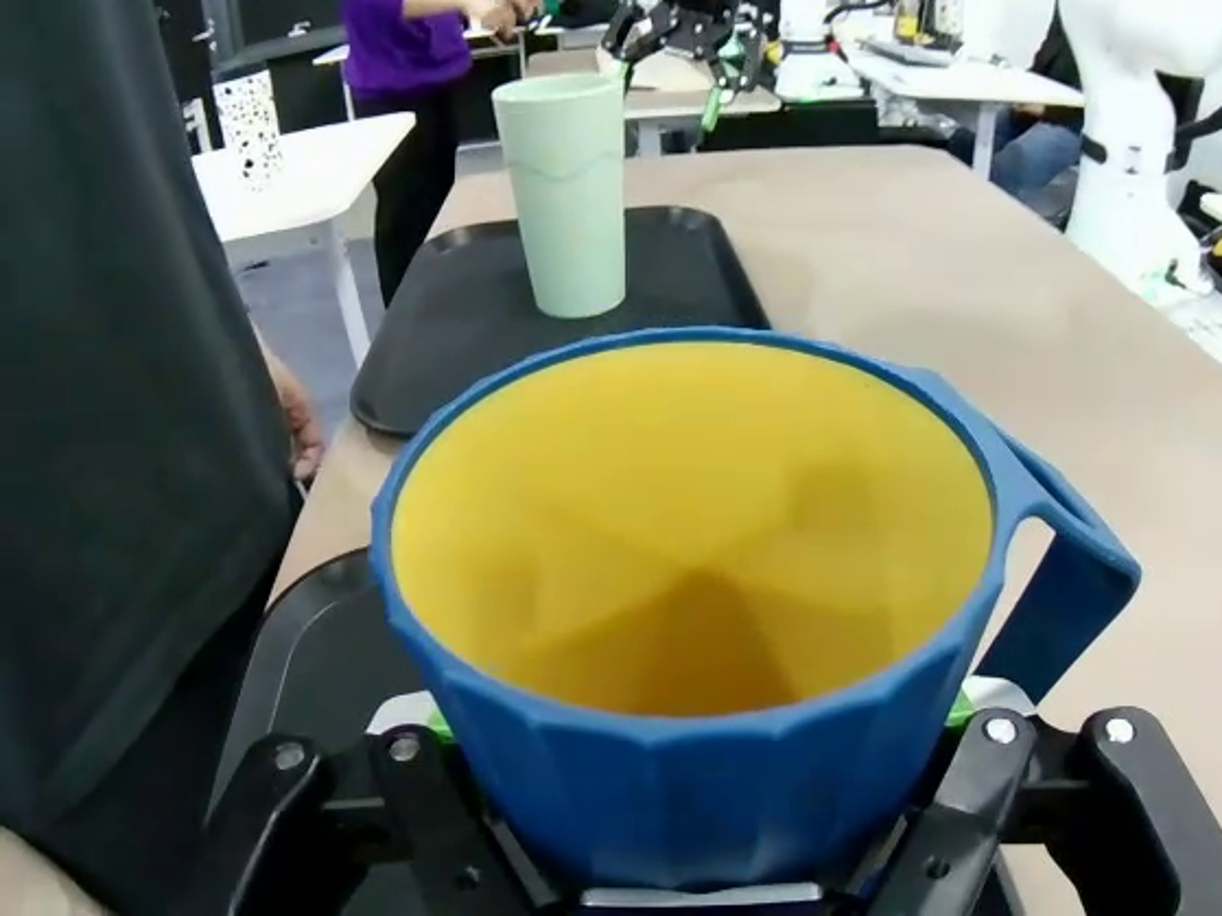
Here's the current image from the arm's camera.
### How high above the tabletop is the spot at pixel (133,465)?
6.7 cm.

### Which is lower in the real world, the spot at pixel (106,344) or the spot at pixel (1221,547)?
The spot at pixel (1221,547).

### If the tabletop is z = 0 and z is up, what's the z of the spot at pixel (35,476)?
9.6 cm.

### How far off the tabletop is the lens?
23.8 cm.

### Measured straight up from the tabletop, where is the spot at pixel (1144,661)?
0.0 cm.

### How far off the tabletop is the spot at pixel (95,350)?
12.3 cm.

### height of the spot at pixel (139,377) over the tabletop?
9.9 cm.

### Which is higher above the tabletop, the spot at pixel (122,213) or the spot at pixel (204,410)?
The spot at pixel (122,213).

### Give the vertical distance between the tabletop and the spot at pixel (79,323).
13.7 cm.

